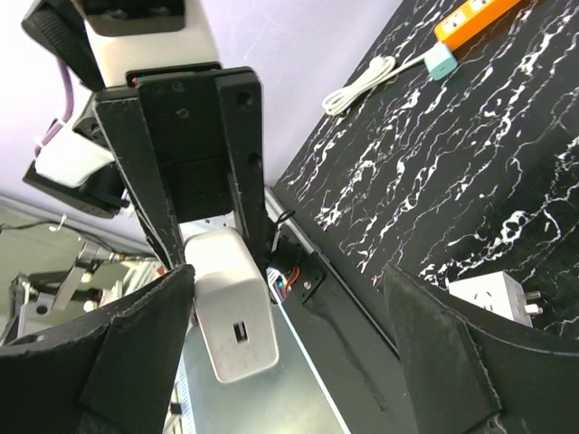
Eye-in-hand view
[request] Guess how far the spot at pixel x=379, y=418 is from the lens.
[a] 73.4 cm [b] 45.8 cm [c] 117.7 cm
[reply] b
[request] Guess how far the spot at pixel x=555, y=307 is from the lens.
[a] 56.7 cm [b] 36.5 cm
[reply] b
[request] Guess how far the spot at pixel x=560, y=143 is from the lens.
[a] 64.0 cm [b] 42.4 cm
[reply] b
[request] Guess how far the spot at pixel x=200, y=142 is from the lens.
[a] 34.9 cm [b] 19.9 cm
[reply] b
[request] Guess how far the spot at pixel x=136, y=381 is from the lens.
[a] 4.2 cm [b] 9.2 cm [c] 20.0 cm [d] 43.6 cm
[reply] b
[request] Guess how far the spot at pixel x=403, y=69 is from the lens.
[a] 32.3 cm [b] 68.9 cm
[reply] b
